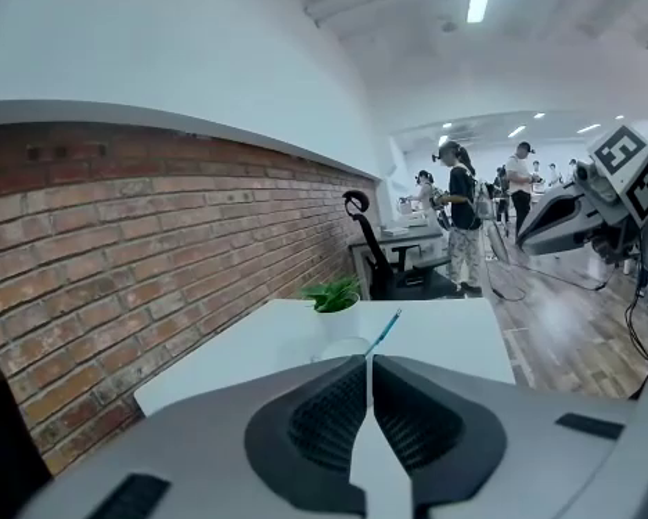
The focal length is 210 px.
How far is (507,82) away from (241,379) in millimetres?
4188

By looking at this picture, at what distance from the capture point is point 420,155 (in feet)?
15.288

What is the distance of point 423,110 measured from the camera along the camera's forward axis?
95.52 inches

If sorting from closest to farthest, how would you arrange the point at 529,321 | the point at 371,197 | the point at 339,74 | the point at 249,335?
the point at 249,335, the point at 529,321, the point at 339,74, the point at 371,197

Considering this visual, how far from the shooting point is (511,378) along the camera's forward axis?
23.7cm

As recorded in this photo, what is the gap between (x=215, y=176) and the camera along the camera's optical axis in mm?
765

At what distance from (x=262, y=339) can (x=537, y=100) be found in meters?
4.249

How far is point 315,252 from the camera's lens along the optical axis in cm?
136.6

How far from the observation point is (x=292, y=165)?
1222 mm

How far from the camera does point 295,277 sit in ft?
3.802

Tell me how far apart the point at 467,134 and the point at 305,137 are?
5.174m

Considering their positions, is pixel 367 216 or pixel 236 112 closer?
pixel 236 112

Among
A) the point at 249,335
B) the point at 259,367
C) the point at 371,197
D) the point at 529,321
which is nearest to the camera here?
the point at 259,367

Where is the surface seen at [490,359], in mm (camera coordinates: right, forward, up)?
(302, 293, -194)

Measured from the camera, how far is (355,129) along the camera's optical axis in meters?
1.967

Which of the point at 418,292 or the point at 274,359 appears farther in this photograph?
the point at 418,292

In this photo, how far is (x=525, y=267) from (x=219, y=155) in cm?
326.9

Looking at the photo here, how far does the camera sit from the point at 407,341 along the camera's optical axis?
1.408ft

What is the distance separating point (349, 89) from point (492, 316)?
261.7 centimetres

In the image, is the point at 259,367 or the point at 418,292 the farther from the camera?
the point at 418,292

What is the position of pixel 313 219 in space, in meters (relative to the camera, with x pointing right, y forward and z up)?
(-0.073, 1.389, 0.267)

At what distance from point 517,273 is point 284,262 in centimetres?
268.2

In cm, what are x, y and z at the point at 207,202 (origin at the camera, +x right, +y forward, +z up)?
(-43.7, 73.5, 20.3)
